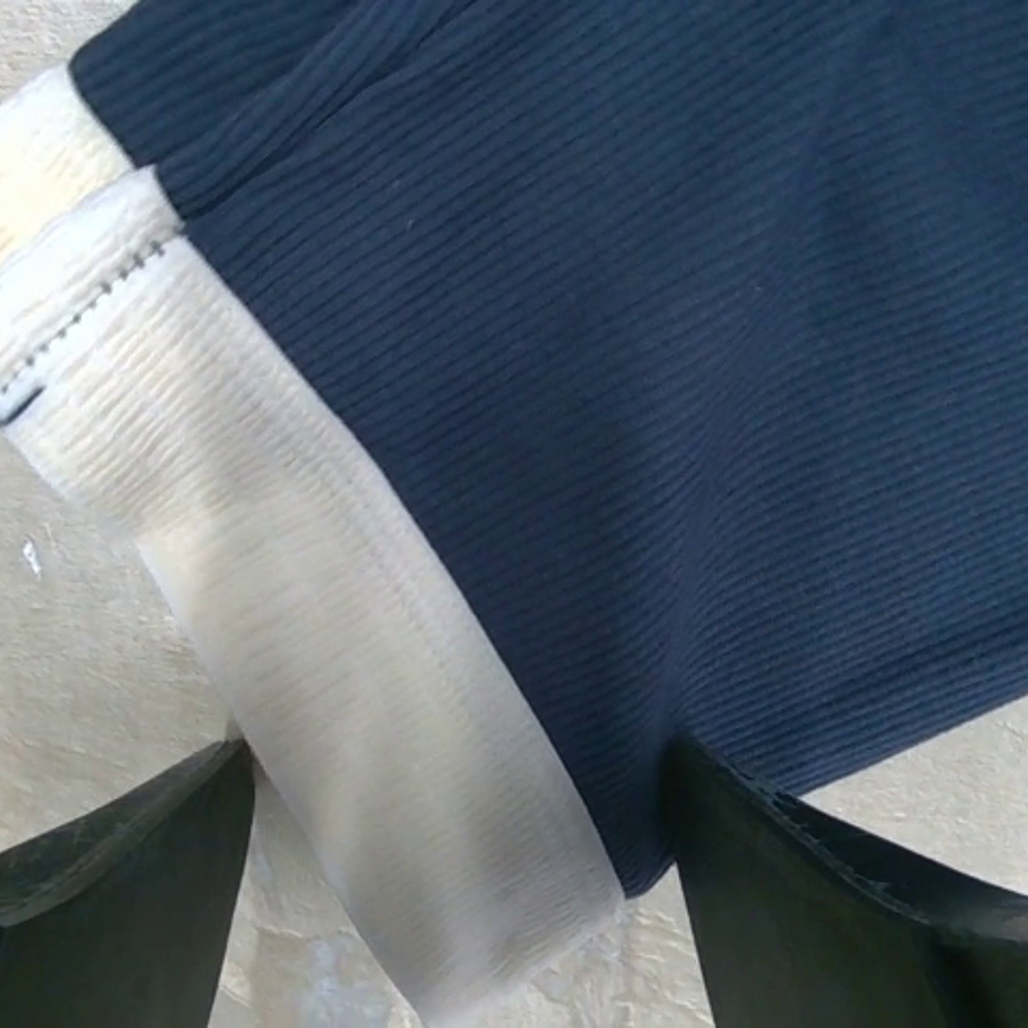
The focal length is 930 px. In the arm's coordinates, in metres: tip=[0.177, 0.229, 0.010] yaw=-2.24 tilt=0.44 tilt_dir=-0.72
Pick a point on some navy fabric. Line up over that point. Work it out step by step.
Navy fabric: pixel (812, 311)
Going straight down, the gripper lands at: (458, 754)
Offset right in the picture ≈ 0.050 m
Offset up in the picture ≈ 0.068 m
Picture right, in the arm's axes = (cos(yaw), sin(yaw)) = (cos(-2.24), sin(-2.24)) = (-0.620, -0.784)
Picture up, in the arm's axes = (-sin(yaw), cos(yaw)) = (0.784, -0.620)
Move = offset right × picture right + offset up × picture up = 0.050 × (-0.620, -0.784) + 0.068 × (0.784, -0.620) = (0.022, -0.081) m
Target = tip + move = (0.177, 0.229) + (0.022, -0.081) = (0.199, 0.148) m
Distance to move = √(0.022² + (-0.081)²) = 0.084 m
Lined up to begin with (within 0.02 m)? 0.084 ≥ 0.02, so no
